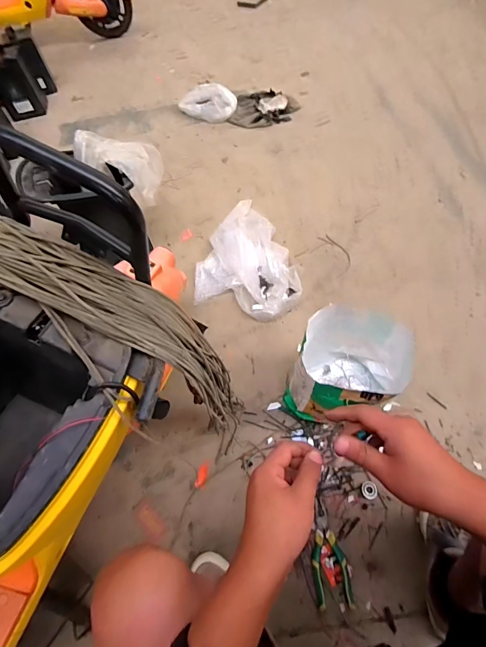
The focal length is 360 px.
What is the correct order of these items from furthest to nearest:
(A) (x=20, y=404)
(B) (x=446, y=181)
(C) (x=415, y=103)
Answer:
(C) (x=415, y=103) > (B) (x=446, y=181) > (A) (x=20, y=404)

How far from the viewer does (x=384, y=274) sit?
1125mm

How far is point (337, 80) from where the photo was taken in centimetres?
183.2

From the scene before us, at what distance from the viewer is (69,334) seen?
1.385 feet

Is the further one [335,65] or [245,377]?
[335,65]

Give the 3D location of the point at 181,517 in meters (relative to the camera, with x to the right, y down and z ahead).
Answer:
(-0.144, 0.453, 0.830)

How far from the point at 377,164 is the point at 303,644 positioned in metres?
1.506

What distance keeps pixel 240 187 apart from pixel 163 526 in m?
1.201

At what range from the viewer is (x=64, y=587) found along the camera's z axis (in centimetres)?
74.5

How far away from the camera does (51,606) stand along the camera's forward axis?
72.9 centimetres

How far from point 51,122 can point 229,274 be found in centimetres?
152.9

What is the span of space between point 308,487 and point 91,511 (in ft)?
2.251

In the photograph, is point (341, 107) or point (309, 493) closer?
point (309, 493)

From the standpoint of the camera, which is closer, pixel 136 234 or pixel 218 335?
pixel 136 234

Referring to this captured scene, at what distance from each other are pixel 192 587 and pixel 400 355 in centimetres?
66.3

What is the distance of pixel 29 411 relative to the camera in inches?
25.57

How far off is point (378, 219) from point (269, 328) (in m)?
0.588

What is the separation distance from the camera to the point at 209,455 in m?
0.886

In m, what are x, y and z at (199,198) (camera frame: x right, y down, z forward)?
(-0.172, -0.493, 1.398)

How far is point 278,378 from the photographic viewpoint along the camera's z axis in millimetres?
998

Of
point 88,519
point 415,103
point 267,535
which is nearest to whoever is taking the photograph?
point 267,535

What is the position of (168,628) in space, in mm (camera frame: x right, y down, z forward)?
(-73, 301, 351)

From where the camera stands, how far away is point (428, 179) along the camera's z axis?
135.2 cm
